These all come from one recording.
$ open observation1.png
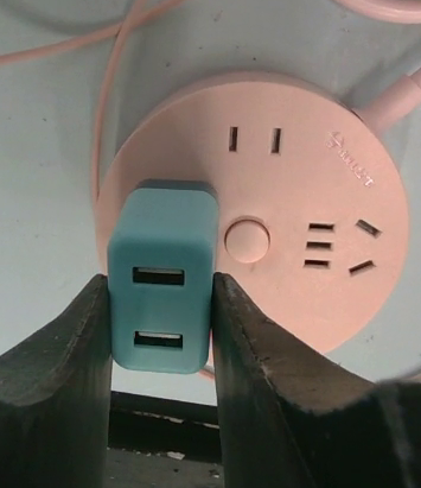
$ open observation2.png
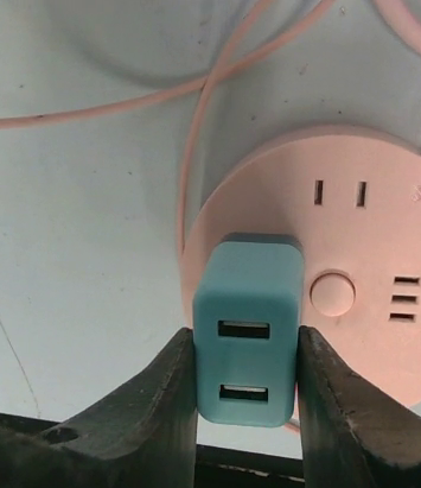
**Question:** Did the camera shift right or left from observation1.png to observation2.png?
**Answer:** Left

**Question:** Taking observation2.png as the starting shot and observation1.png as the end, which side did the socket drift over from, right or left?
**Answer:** Right

